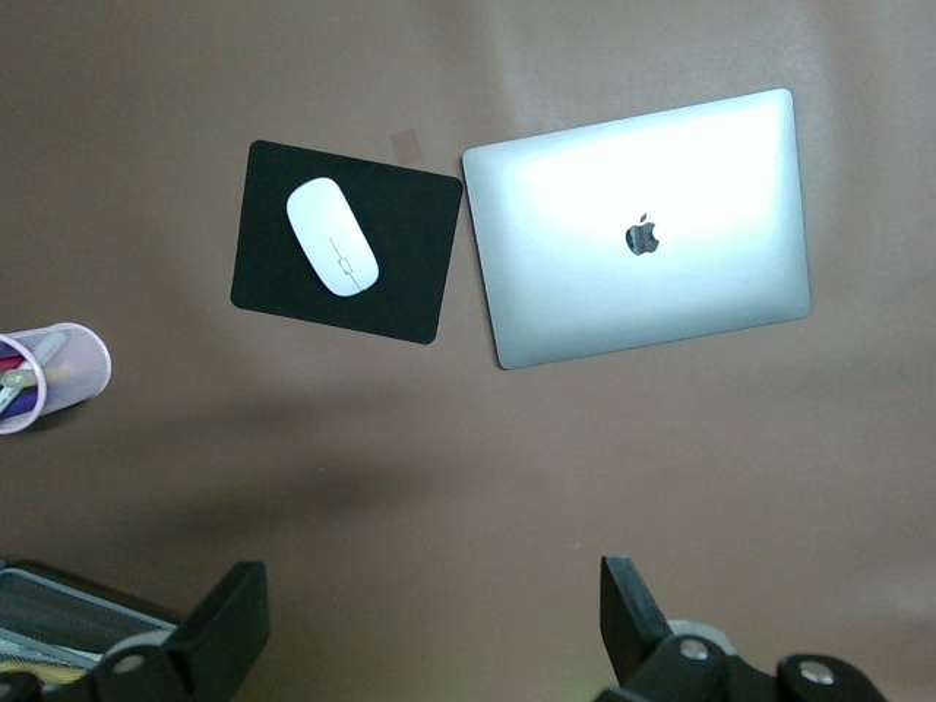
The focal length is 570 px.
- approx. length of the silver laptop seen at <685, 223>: 29.8 centimetres.
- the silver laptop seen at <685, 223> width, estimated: 20.7 centimetres.
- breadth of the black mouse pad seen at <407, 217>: 20.7 centimetres.
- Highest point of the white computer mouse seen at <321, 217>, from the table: 2.2 centimetres.
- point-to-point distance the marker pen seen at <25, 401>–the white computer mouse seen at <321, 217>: 31.0 centimetres.
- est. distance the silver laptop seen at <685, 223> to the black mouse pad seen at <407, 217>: 26.0 centimetres.
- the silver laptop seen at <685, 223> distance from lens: 52.5 centimetres.
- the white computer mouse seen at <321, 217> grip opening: 5.7 centimetres.
